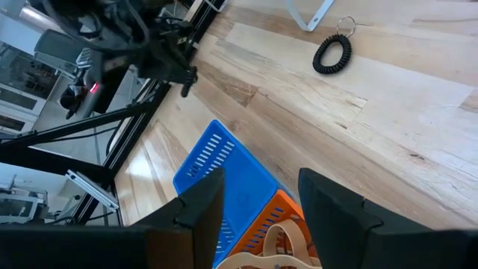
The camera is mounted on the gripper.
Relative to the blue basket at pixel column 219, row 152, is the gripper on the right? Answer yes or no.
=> Yes
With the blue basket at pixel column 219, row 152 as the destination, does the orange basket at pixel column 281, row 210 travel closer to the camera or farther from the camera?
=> Farther
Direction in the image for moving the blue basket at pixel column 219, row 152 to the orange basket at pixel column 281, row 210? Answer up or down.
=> Down
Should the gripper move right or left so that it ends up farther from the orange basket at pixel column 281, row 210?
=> Left
